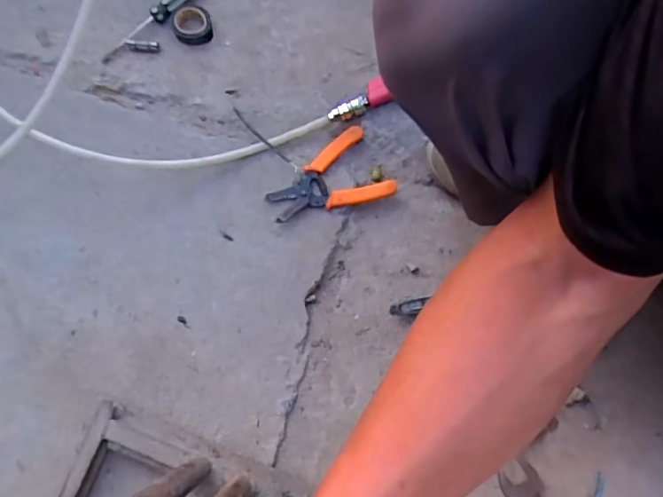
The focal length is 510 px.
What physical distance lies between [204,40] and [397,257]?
15.84 inches

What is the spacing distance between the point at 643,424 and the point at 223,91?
64.5 cm

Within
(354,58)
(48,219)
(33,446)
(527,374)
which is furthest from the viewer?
(354,58)

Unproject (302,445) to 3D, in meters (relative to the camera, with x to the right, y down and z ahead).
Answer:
(-0.033, 0.224, 0.578)

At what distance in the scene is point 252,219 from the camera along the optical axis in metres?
0.639

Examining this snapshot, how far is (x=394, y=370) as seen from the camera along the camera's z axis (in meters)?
0.285

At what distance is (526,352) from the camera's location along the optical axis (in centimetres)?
26.2

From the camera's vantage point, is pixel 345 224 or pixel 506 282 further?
pixel 345 224

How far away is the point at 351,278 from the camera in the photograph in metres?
0.630

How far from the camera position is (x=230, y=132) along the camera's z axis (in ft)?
2.216

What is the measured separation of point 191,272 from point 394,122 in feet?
1.072

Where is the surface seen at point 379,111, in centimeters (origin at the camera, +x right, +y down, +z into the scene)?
(6.4, -18.1, 67.1)

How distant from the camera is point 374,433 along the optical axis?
274 millimetres

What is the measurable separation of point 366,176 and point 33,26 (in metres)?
0.518

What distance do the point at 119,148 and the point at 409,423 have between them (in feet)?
1.767

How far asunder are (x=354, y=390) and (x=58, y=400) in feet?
1.130

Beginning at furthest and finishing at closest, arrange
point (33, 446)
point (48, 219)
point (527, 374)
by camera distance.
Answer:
point (48, 219) > point (33, 446) > point (527, 374)

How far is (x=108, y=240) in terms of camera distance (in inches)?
24.89

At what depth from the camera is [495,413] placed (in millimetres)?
262

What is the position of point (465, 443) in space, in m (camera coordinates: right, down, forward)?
(0.069, 0.100, 0.262)

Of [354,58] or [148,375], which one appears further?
[354,58]

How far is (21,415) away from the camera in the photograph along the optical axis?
0.590 m

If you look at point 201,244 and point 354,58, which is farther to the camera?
point 354,58
